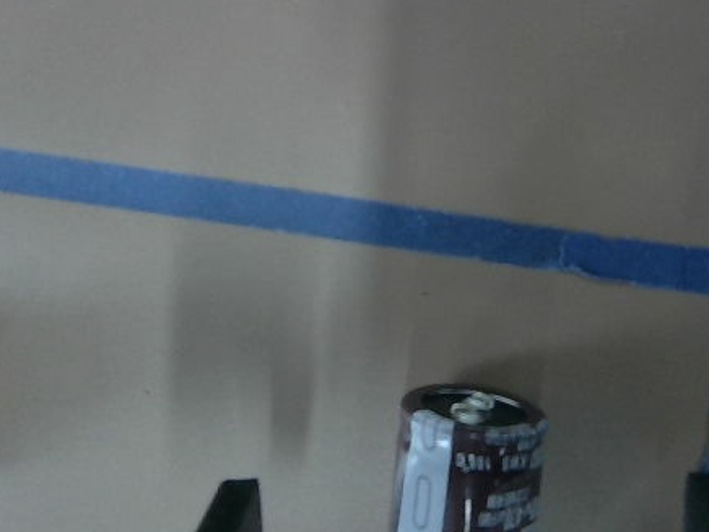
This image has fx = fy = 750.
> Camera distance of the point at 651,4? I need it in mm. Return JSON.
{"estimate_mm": 153}
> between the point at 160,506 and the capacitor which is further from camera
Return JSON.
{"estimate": "point at 160,506"}
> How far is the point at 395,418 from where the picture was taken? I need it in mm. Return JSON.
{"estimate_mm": 173}
